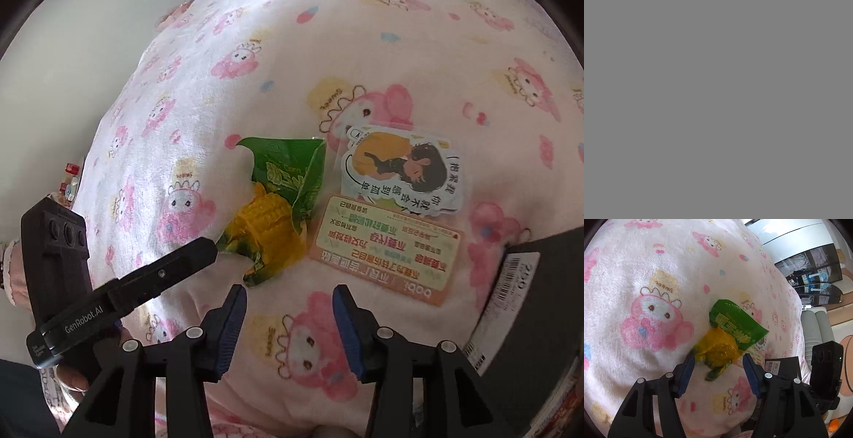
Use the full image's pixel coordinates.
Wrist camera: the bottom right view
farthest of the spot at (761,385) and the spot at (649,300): The spot at (649,300)
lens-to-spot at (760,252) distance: 48.6 cm
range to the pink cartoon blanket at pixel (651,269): 9.5 cm
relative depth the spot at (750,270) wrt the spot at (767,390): 18.9 cm
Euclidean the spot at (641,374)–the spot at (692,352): 6.9 cm
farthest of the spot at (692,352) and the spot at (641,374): The spot at (692,352)
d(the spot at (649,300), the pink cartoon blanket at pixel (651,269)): 4.4 cm
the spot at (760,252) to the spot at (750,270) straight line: 43.6 cm
